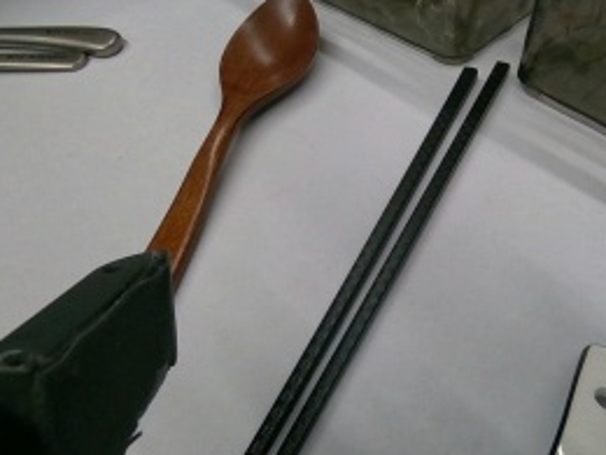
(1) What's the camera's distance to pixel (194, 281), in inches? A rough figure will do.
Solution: 7
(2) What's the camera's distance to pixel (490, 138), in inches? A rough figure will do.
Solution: 7
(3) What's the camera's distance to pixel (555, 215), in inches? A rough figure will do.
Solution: 6
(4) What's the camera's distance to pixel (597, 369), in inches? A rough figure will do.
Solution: 5
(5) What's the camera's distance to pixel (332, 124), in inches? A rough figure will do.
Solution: 8
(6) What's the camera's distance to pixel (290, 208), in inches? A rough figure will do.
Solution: 7
